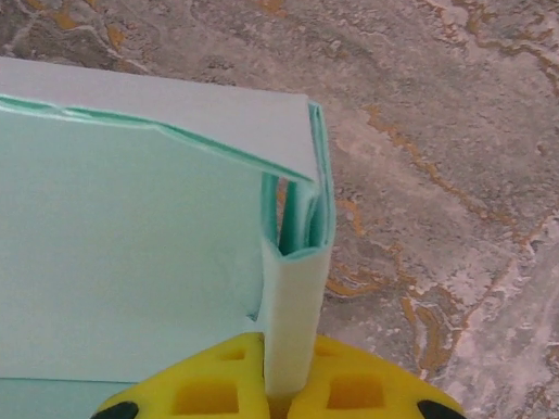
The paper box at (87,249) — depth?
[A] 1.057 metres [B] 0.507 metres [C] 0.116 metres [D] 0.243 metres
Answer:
C
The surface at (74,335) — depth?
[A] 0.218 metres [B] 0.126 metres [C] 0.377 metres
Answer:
B
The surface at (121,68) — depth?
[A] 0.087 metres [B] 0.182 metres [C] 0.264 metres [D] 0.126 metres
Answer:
D
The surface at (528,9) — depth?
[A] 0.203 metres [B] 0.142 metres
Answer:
B
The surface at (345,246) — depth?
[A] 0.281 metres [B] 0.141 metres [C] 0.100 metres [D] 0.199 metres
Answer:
B
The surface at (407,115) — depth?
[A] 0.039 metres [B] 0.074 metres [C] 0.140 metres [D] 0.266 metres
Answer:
C
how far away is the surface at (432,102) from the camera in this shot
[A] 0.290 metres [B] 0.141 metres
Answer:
B
